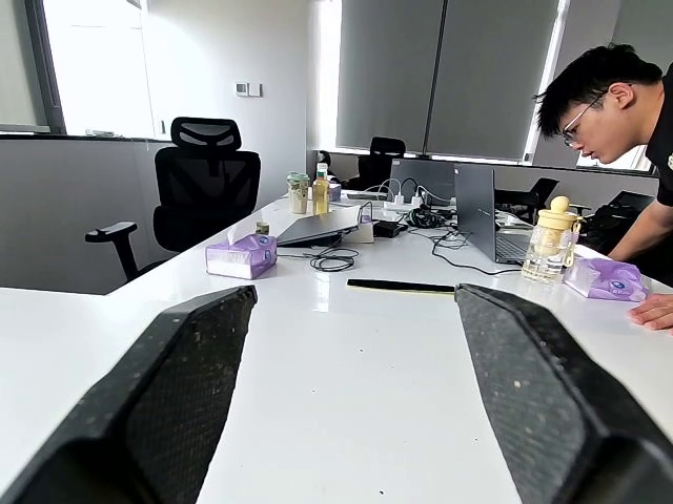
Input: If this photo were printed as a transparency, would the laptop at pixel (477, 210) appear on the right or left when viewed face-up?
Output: right
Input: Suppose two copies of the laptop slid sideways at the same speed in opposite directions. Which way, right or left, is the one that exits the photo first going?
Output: right
